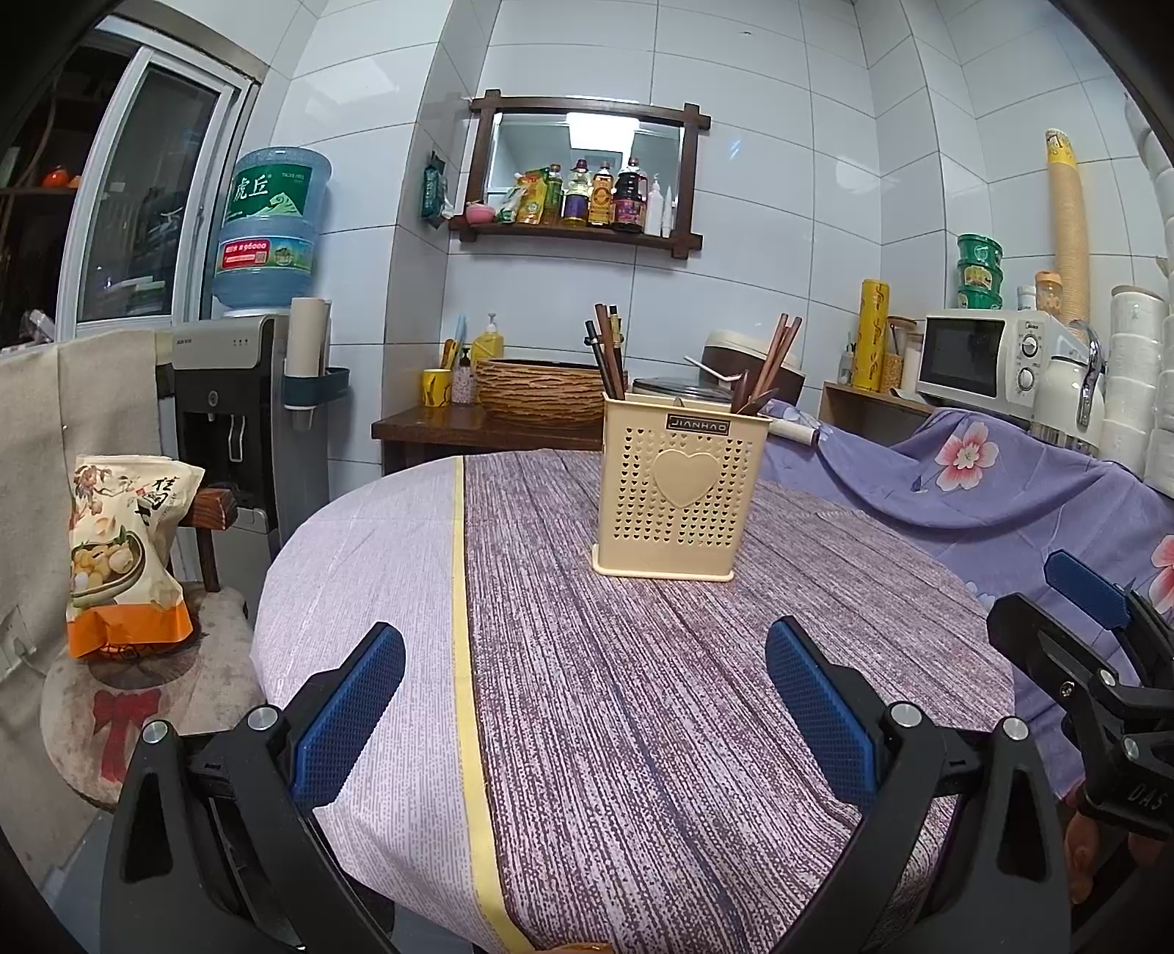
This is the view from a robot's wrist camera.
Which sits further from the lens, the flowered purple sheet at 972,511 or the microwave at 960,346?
The microwave is further.

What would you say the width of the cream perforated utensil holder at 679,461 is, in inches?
5.2 in wide.

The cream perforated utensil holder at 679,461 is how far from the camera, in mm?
I'd estimate 365 mm.

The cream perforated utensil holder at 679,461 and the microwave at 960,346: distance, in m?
Close to 1.020 m.

